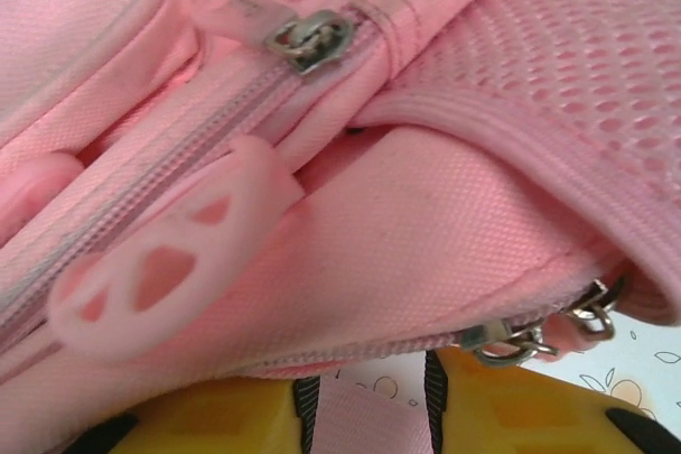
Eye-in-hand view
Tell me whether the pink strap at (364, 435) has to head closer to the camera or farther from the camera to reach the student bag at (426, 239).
closer
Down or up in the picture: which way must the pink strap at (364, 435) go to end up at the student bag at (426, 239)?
up
